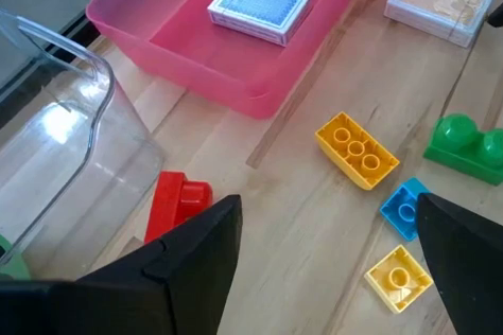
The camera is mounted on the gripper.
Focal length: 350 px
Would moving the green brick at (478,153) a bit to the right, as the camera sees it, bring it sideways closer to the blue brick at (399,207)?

no

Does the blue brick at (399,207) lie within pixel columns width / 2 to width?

yes

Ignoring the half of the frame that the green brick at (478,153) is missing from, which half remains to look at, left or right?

right

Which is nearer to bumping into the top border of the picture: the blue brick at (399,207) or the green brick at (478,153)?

the green brick

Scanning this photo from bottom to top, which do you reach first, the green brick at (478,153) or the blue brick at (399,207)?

the blue brick

